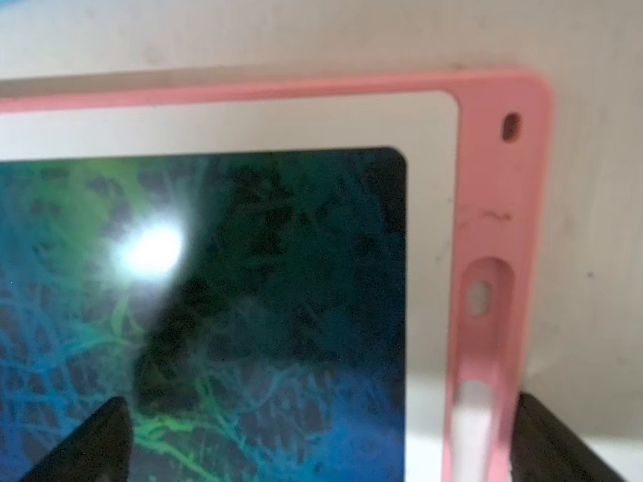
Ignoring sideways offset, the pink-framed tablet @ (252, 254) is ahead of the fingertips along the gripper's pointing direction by 0.5 centimetres.
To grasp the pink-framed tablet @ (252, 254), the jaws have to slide left.
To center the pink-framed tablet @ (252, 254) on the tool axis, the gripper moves 1.1 centimetres left and 4.1 centimetres up.
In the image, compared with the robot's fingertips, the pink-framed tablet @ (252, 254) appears higher.
